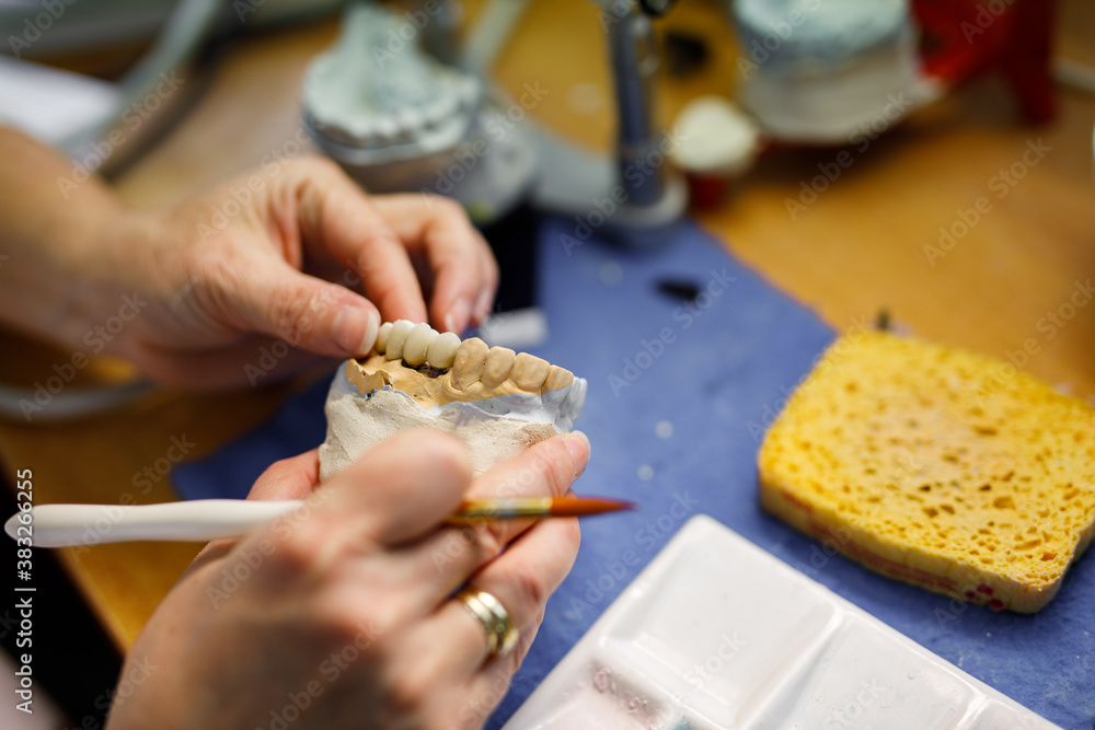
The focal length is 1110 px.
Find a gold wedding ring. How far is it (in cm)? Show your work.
Pixel: (491, 621)
Edge pixels: (471, 589), (509, 651)
Size in the image = sqrt((509 - 471)^2 + (651 - 589)^2) = 73 px
Physical size ≈ 1.7 cm
Distance from the camera = focal length * physical size / size in the image = 1110 * 1.7 / 73 = 25.8 cm
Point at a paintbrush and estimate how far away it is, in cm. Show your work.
Pixel: (533, 508)
Edge pixels: (446, 521), (634, 503)
Size in the image = sqrt((634 - 446)^2 + (521 - 503)^2) = 189 px
Physical size ≈ 4.2 cm
Distance from the camera = focal length * physical size / size in the image = 1110 * 4.2 / 189 = 24.7 cm
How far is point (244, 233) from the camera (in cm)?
33.7
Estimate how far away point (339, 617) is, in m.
0.23
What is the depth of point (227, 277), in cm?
32.8
